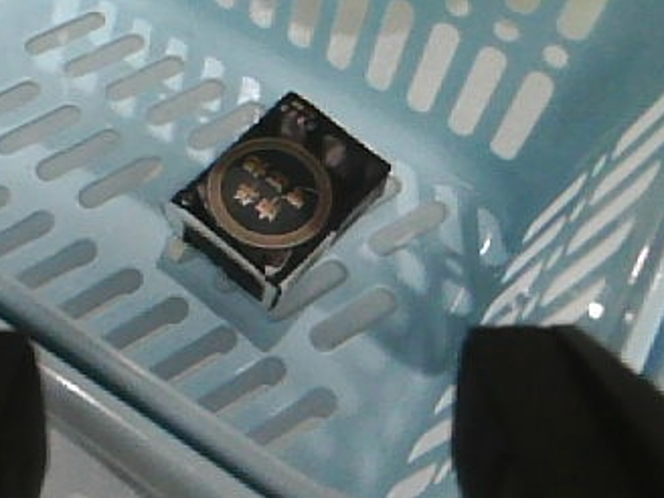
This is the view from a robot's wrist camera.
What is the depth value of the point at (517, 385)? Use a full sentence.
The distance between the lens and the point at (517, 385) is 10.4 centimeters.
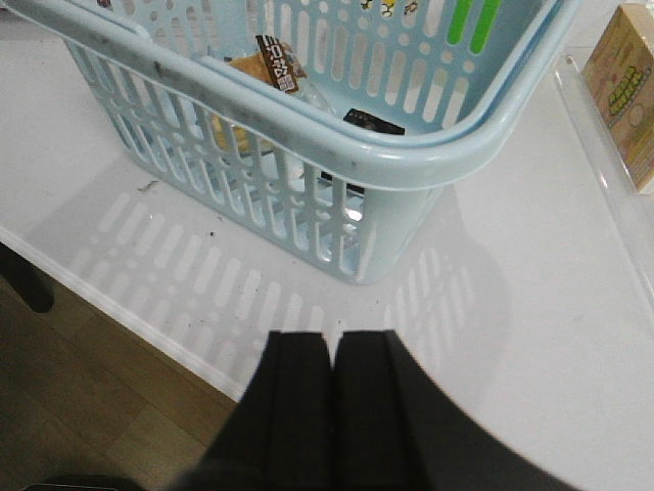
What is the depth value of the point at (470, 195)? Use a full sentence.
The distance between the lens and the point at (470, 195) is 44.0 centimeters.
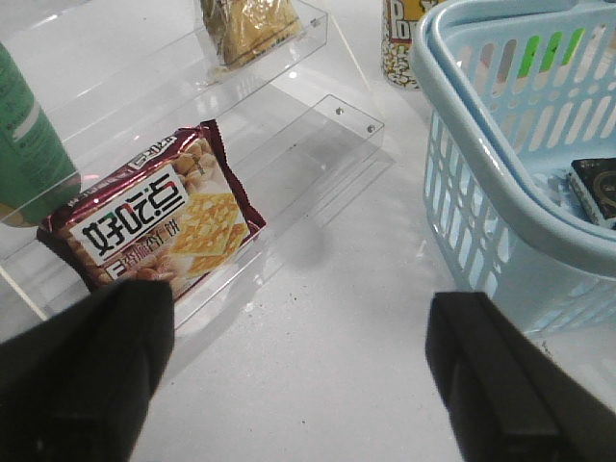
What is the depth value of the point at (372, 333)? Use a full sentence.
The distance between the lens and the point at (372, 333) is 38.6 centimeters.
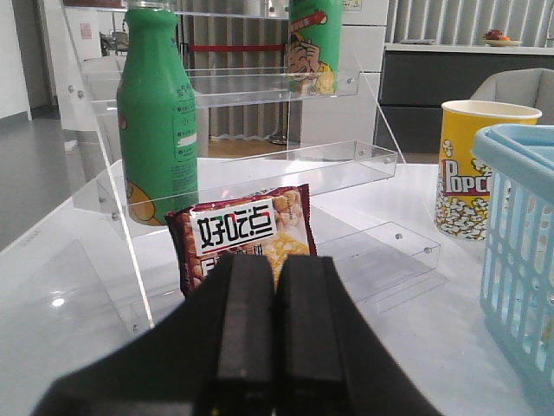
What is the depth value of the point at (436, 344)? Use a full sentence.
The distance between the lens and the point at (436, 344) is 39.2 centimeters.
